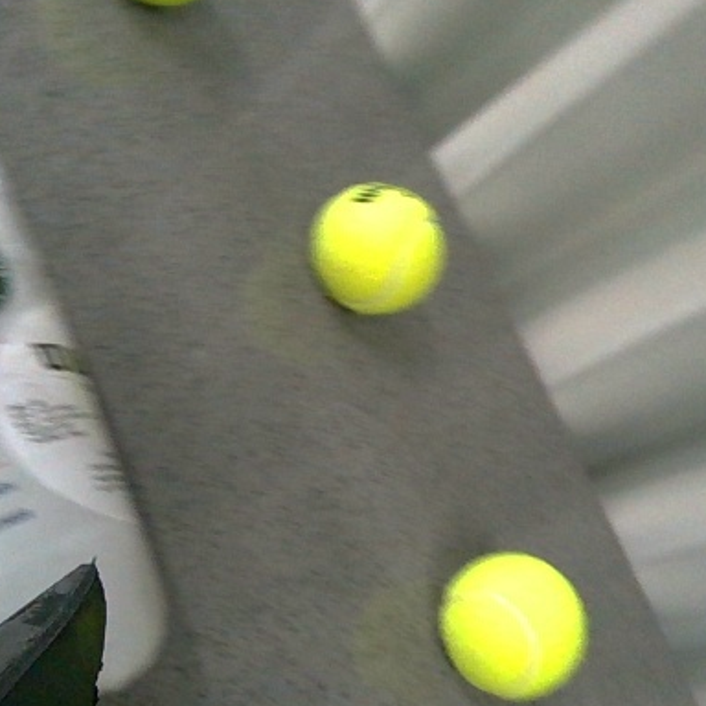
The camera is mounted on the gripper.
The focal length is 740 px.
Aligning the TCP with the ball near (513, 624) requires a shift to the right.
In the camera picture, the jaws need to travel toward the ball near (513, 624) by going down.
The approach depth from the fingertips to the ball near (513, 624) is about 169 millimeters.
